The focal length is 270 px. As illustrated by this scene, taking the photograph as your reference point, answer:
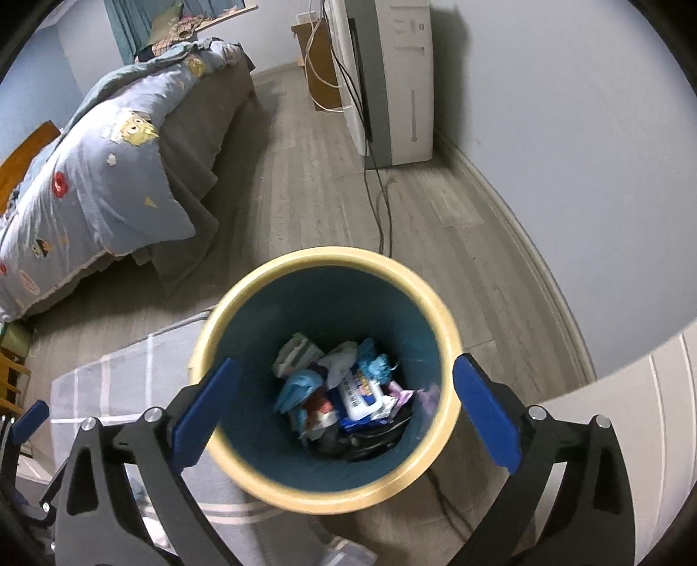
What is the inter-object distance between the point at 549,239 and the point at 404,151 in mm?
519

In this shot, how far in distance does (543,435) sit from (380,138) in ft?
2.647

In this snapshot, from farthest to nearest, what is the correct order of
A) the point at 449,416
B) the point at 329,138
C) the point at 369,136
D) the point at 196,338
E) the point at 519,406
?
the point at 329,138 > the point at 369,136 > the point at 196,338 > the point at 449,416 > the point at 519,406

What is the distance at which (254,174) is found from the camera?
896 millimetres

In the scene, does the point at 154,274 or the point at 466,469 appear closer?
the point at 466,469

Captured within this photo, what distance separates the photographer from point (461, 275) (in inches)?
21.58

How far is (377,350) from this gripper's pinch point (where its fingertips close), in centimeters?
30.0

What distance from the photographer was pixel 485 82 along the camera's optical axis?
16.25 inches

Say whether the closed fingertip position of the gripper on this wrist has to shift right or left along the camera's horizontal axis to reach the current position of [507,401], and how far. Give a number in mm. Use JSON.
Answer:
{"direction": "right", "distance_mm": 53}

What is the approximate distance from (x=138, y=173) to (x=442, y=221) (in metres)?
0.711

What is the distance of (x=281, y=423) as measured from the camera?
0.343m

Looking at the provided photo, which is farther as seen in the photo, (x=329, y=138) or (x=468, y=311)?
(x=329, y=138)

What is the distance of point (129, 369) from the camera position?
281 mm

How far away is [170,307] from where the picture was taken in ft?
2.054

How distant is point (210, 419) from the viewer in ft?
0.251

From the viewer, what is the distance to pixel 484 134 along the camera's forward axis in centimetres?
51.9

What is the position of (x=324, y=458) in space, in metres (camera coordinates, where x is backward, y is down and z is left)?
(-0.340, 0.259, 0.031)

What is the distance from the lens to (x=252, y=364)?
1.052 feet

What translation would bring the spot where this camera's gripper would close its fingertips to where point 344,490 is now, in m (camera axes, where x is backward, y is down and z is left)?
(-0.040, 0.129, 0.002)

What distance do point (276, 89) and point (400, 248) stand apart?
1891 mm

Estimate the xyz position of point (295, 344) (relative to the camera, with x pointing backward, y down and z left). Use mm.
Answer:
(-369, 83, 70)

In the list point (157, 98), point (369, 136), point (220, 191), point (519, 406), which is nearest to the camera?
point (519, 406)

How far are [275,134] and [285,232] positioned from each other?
696mm

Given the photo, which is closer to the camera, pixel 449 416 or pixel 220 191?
pixel 449 416

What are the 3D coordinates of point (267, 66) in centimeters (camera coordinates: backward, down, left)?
(-203.2, -229.7, 81.9)

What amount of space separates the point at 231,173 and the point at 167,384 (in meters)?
0.912

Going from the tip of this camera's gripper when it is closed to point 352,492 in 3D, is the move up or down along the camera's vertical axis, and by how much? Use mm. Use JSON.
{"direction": "down", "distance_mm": 127}
